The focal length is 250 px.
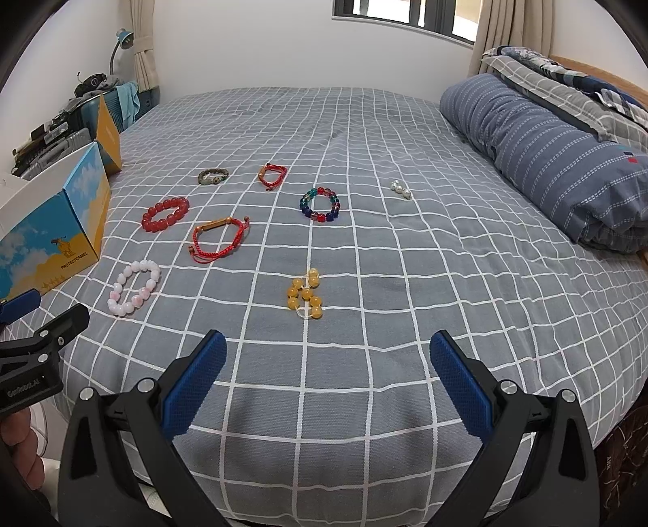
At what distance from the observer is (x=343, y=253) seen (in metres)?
0.26

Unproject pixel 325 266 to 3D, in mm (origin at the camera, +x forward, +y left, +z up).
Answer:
(246, 6, -2)

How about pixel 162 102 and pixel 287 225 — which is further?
pixel 162 102

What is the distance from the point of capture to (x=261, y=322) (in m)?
0.20

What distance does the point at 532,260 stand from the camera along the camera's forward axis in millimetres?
278

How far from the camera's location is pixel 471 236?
303mm

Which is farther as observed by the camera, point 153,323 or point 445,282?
point 445,282

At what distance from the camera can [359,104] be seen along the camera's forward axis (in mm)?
833

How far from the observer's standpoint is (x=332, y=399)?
15.6 centimetres

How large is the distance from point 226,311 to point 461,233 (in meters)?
0.30

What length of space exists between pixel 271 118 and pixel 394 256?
0.71 m

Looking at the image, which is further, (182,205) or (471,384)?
(182,205)

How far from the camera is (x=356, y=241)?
27.6 cm

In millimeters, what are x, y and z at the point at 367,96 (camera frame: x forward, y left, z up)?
(878, -152, 712)

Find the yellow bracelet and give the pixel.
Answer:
(305, 294)

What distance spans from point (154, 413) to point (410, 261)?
0.25m

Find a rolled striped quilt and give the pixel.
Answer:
(559,162)

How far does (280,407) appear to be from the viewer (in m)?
0.15

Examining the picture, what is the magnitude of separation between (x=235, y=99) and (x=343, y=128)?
59.9 cm
